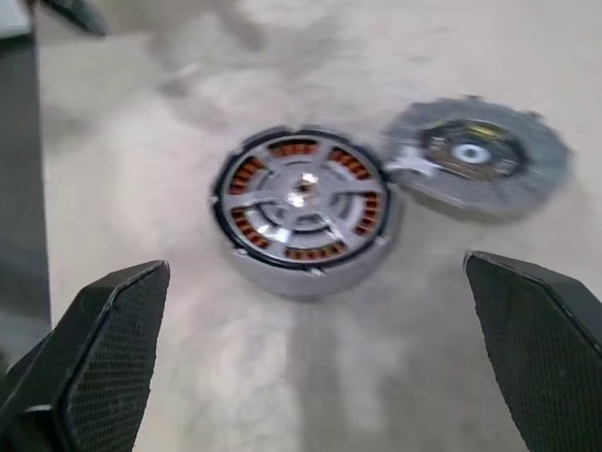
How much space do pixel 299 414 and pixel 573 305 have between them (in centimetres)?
14.6

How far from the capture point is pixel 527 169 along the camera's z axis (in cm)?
23.5

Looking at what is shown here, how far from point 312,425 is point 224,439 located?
39 mm

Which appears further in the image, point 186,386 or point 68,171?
point 68,171

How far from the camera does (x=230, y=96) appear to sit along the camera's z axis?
313 mm

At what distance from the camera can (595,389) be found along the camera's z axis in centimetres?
6.2

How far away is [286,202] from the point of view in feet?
0.74

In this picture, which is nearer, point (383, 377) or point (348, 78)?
point (383, 377)

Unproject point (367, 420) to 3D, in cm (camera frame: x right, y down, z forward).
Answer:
(2.9, 8.5, 18.9)

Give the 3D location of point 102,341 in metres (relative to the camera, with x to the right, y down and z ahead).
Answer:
(-0.031, 0.018, 0.065)

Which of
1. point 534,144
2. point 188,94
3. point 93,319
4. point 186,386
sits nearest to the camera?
point 93,319

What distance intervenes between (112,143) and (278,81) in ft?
0.41

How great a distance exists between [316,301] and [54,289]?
0.14m

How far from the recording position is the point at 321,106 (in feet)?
1.00

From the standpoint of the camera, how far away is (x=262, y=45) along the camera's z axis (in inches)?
13.61

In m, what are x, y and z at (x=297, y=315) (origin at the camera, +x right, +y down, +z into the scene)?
(-0.002, 0.044, 0.217)

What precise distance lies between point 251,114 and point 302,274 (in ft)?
0.47

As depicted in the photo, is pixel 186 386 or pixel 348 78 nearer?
pixel 186 386

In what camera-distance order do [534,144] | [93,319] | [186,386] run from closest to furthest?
[93,319] < [186,386] < [534,144]

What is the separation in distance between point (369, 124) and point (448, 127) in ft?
0.18

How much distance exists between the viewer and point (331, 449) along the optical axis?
0.601ft

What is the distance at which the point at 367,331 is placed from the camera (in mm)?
211

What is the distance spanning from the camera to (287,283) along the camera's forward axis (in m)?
0.21
